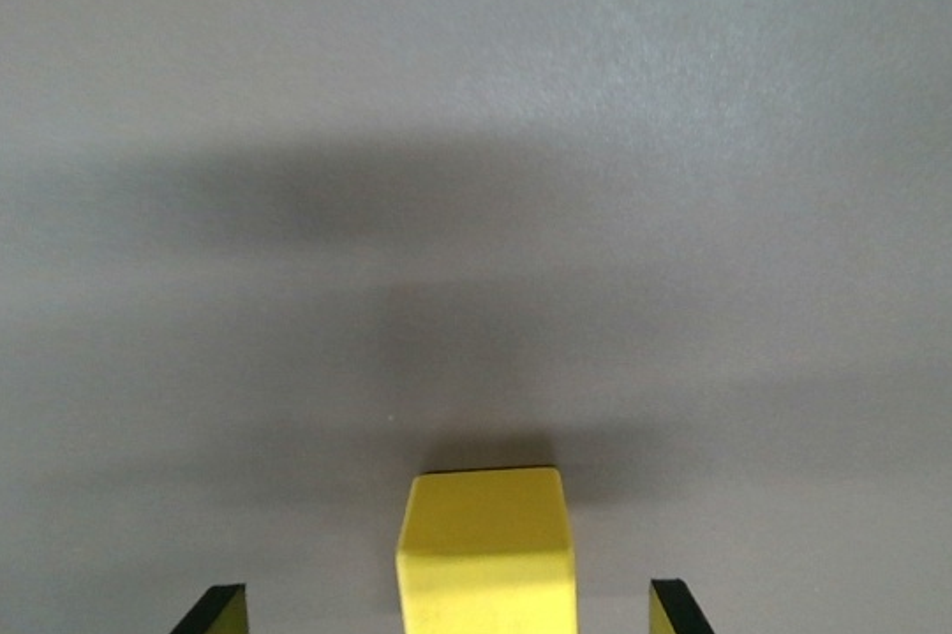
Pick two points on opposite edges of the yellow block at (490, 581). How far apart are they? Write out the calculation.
Real size ≈ 4.8 cm
Edges: (401, 586), (574, 577)
Size in the image = √((574 − 401)² + (586 − 577)²) = 173 px
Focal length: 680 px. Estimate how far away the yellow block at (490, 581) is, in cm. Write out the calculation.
Distance from the camera = focal length × real size ÷ size in the image = 680 × 4.8 ÷ 173 = 18.9 cm
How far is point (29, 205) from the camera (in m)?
0.21
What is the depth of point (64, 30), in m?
0.20
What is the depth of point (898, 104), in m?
0.20
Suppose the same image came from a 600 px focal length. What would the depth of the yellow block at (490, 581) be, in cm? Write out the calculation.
Distance from the camera = focal length × real size ÷ size in the image = 600 × 4.8 ÷ 173 = 16.6 cm
